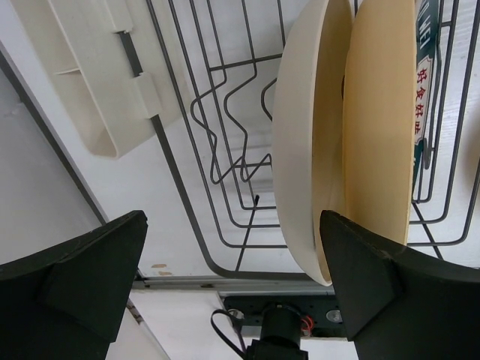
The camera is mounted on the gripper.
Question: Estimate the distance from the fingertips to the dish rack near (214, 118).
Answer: 0.206 m.

